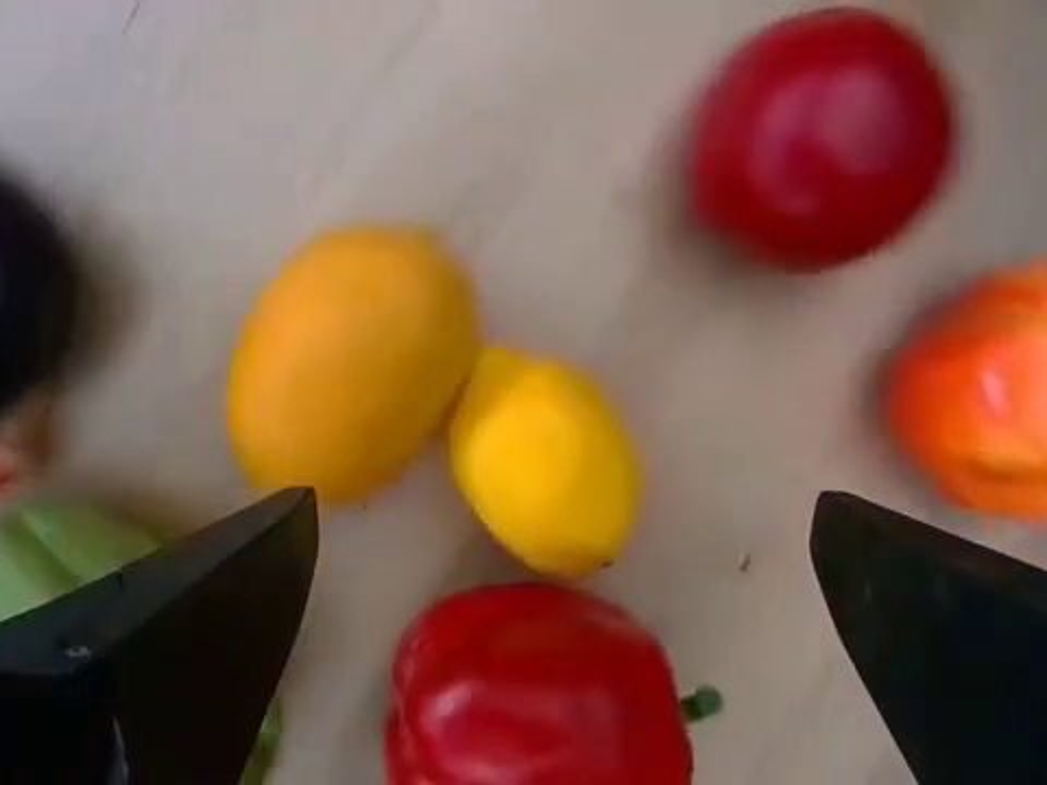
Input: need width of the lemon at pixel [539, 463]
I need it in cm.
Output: 5.7 centimeters
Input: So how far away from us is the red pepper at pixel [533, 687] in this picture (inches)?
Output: 6.8 inches
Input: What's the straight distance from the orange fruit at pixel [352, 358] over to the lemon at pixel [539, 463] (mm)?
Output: 55 millimeters
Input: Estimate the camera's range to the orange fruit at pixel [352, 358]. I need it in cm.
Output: 15.6 centimeters
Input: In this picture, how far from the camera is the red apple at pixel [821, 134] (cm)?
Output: 17.1 centimeters
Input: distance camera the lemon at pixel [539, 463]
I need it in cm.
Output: 18.0 centimeters
